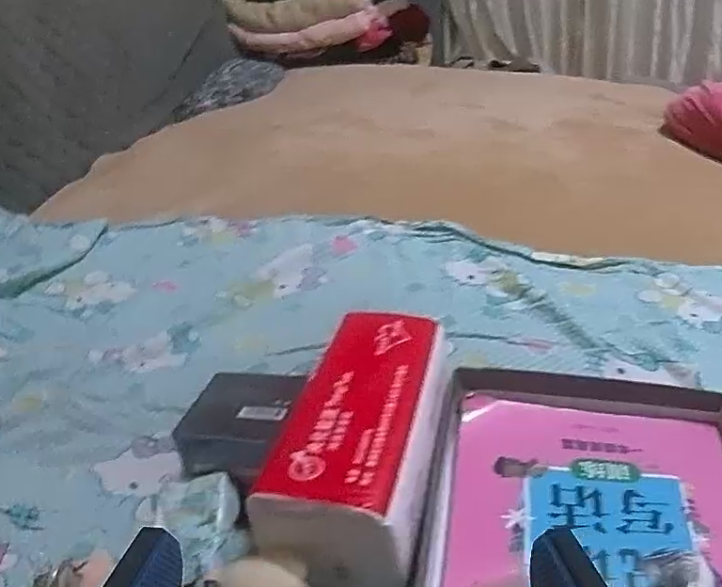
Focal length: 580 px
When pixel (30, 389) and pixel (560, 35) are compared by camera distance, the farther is pixel (560, 35).
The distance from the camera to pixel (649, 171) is 90 cm.
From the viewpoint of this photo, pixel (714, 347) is 48 cm away.
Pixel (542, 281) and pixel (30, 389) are 52 cm apart.
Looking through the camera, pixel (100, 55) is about 114 cm away.
